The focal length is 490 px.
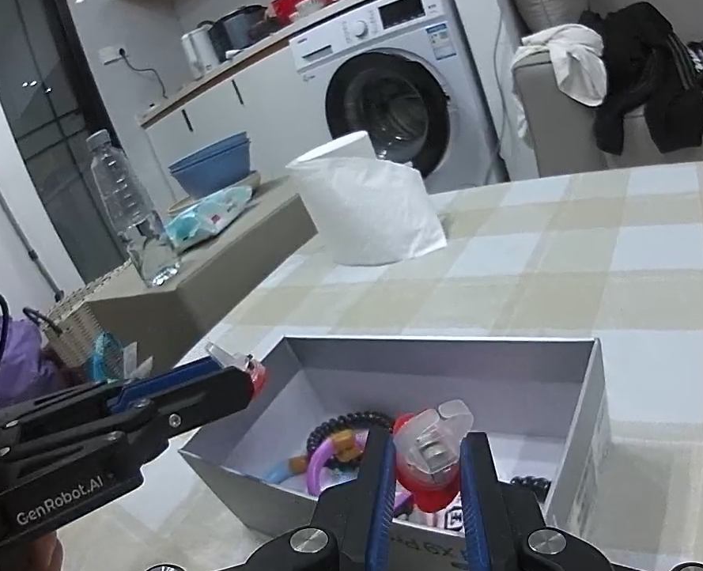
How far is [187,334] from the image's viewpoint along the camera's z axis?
23.57 inches

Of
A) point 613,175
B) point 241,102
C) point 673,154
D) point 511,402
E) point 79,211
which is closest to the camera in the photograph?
point 511,402

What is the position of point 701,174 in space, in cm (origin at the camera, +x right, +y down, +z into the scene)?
(35.2, -12.3, 39.6)

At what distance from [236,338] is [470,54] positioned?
4.112 feet

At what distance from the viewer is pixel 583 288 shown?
1.045 ft

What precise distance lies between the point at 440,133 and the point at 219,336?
45.38 inches

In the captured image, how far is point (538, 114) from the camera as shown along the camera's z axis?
44.14 inches

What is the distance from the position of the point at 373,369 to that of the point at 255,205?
594 millimetres

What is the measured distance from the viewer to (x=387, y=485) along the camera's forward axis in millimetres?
95

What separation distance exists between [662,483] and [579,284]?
184 millimetres

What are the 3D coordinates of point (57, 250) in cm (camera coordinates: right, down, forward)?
(-100.8, -13.4, 144.0)

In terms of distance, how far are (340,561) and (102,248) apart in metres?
2.548

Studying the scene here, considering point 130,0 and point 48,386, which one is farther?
point 130,0

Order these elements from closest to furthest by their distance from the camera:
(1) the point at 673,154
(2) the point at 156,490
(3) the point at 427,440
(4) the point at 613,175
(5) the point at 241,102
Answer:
(3) the point at 427,440, (2) the point at 156,490, (4) the point at 613,175, (1) the point at 673,154, (5) the point at 241,102

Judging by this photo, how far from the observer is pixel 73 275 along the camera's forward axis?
1487mm

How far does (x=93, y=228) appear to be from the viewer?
87.64 inches

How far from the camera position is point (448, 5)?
4.196 feet

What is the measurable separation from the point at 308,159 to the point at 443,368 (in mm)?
342

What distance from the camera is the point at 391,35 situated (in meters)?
1.385

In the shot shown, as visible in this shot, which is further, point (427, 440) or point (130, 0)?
point (130, 0)

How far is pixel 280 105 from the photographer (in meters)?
1.840

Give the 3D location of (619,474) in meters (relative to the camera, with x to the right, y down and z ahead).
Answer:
(0.118, 0.085, 0.183)

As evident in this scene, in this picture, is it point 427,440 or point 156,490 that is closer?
point 427,440
